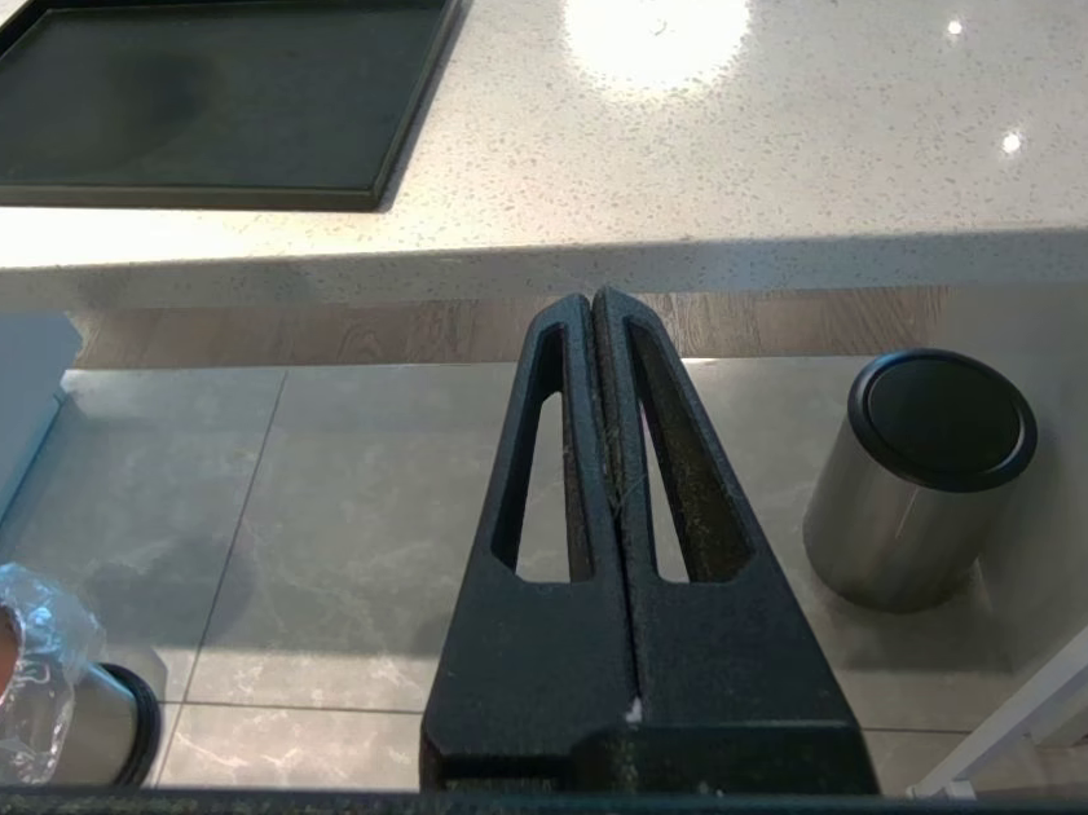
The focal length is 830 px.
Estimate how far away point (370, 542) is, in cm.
122.5
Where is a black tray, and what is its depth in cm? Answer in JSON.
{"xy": [220, 95], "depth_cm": 54.8}
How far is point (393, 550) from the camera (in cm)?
121.2
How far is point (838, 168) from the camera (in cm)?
43.9
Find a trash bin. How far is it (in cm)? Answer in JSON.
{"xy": [933, 448], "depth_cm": 90.9}
